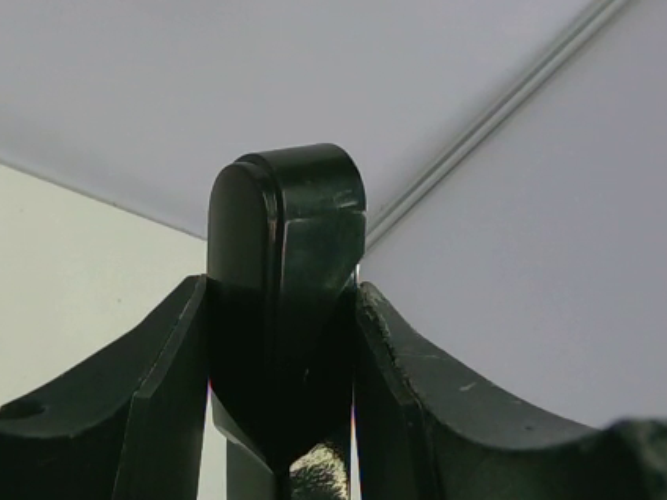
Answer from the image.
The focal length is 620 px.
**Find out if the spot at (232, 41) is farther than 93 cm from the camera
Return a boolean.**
false

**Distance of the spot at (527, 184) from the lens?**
I'd estimate 94.2 cm.

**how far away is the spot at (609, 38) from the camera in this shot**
Roughly 92.5 cm from the viewpoint.

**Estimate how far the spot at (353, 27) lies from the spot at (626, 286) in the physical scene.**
It's about 48.1 cm.

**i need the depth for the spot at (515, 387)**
87.2 cm from the camera.

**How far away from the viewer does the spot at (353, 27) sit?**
Estimated at 75.6 cm.

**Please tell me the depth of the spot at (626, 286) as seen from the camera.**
I'd estimate 82.6 cm.

